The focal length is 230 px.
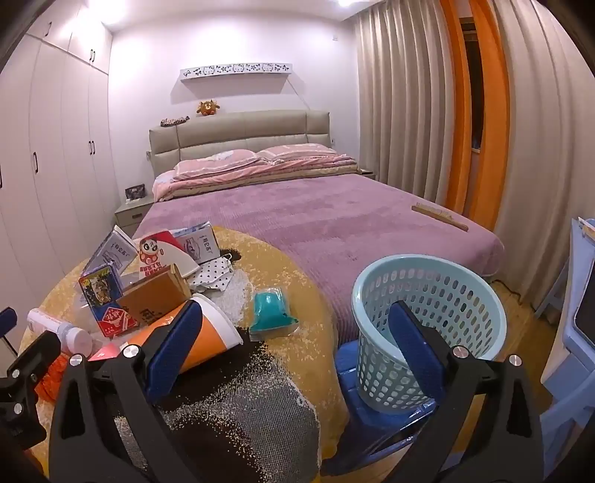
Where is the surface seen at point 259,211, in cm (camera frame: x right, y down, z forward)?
(-19.5, -15.4, 115.0)

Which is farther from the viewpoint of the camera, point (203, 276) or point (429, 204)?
point (429, 204)

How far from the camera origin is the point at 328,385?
191 millimetres

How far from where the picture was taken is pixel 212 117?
1.91 meters

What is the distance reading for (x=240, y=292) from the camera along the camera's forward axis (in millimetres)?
307

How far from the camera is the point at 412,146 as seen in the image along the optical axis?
6.092 ft

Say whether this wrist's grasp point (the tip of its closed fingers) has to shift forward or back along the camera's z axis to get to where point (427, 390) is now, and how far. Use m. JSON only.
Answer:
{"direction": "back", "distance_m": 0.065}

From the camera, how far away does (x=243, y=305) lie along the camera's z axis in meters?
0.28

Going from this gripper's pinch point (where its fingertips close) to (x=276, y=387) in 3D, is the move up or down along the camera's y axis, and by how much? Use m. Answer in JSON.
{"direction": "down", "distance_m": 0.102}

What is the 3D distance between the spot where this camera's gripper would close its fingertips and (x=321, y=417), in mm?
127

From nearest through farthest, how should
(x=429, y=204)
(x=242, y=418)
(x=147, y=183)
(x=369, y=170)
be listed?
1. (x=242, y=418)
2. (x=429, y=204)
3. (x=147, y=183)
4. (x=369, y=170)

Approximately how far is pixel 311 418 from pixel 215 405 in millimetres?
89

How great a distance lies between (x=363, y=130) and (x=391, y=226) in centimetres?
206.0

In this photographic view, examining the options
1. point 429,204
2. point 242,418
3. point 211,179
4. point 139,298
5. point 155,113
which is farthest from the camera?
point 155,113

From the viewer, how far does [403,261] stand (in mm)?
409

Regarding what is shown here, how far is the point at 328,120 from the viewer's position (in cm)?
234.7

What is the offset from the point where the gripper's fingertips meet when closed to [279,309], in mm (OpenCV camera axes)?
(-21, 38, 115)

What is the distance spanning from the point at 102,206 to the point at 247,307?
7.093 feet

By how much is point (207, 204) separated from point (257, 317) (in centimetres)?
120.2

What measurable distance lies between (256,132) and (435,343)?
7.760ft

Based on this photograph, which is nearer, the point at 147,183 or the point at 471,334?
the point at 471,334

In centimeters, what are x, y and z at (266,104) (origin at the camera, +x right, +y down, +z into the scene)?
(-33.7, -148.5, 216.2)

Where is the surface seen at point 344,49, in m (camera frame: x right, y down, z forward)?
(0.588, -2.412, 2.087)

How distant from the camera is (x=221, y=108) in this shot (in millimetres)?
2006

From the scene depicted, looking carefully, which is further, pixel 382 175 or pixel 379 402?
pixel 382 175

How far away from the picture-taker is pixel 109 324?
0.689 feet

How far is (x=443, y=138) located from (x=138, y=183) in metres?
3.00
